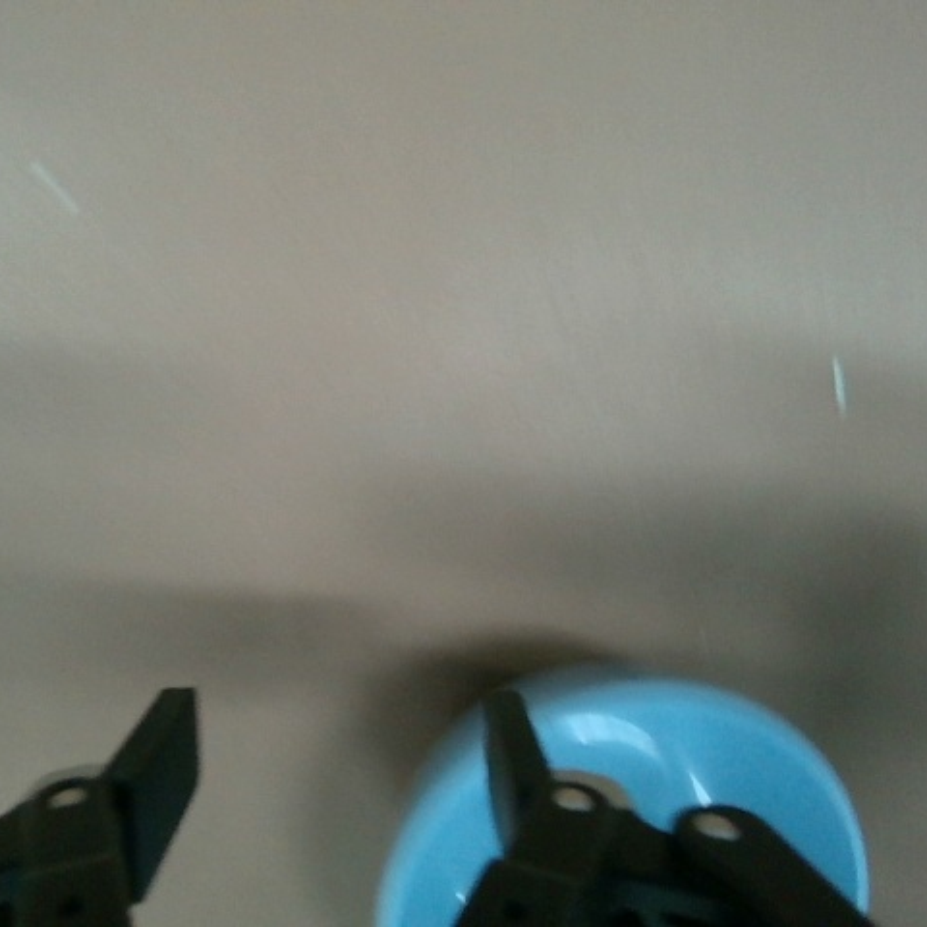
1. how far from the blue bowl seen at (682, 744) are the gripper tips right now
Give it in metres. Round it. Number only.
0.12
